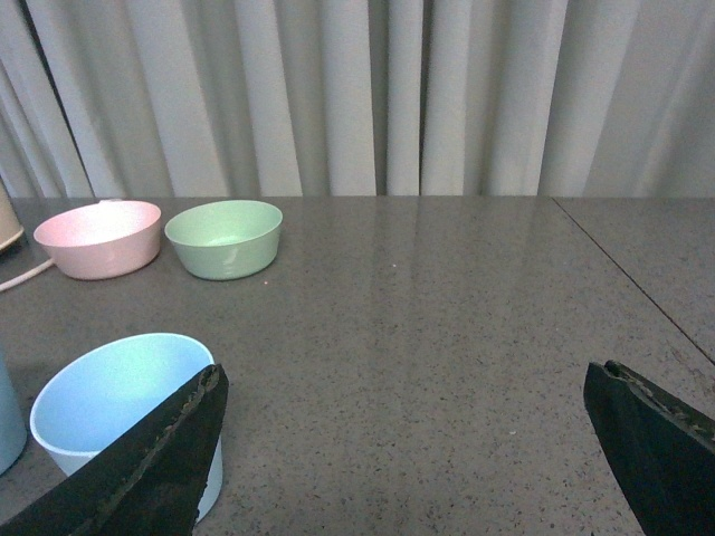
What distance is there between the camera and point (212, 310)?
1.308 ft

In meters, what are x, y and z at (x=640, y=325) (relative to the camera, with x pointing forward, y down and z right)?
(0.374, 0.044, 0.240)

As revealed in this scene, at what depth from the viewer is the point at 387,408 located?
29.8 centimetres

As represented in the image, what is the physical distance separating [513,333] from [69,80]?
0.635 meters

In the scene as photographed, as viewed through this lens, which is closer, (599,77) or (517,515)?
(517,515)

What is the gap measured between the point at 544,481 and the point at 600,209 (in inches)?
18.06

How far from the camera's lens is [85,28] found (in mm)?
571

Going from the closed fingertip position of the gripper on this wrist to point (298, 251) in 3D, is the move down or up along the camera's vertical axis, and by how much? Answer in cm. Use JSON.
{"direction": "up", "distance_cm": 4.6}

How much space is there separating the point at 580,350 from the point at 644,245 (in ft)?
0.788

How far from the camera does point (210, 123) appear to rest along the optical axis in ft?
2.026

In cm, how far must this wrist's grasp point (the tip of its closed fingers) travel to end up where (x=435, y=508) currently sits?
17.4

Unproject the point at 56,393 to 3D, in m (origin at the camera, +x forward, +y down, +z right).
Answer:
(0.210, 0.058, -0.144)

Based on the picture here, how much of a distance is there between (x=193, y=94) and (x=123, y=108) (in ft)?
0.407

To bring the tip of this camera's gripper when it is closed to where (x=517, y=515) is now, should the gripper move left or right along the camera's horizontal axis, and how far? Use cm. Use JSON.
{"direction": "right", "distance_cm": 7.7}

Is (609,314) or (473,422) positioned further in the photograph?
(609,314)

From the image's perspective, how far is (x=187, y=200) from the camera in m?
0.656

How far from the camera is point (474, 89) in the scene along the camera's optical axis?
23.37 inches

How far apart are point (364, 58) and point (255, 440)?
47.7 centimetres

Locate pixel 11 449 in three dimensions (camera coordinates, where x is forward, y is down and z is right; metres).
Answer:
(0.262, 0.105, -0.206)

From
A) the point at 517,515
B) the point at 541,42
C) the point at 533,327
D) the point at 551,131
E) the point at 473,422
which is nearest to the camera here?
the point at 517,515

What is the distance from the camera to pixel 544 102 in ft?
1.913

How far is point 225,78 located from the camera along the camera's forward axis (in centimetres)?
60.7

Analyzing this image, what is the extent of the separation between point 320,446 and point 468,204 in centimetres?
43.4

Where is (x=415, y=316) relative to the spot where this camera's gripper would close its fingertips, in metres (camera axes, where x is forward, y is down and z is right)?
(0.288, 0.015, 0.042)

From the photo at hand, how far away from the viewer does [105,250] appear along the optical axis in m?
0.425

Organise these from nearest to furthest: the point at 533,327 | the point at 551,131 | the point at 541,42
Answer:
the point at 533,327, the point at 541,42, the point at 551,131
